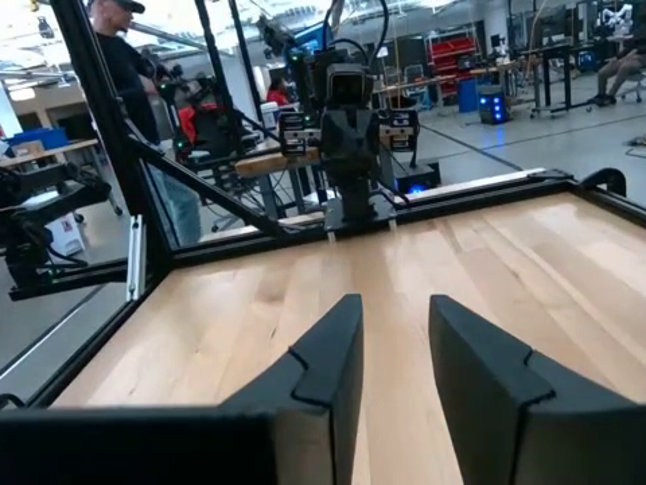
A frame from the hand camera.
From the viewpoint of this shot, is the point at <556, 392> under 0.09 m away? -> Yes.
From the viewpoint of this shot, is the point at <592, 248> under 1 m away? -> Yes.
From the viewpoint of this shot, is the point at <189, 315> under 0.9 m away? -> Yes.
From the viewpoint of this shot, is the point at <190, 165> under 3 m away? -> Yes.
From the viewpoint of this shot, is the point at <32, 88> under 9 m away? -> Yes.
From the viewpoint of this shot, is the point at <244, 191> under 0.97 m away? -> No.
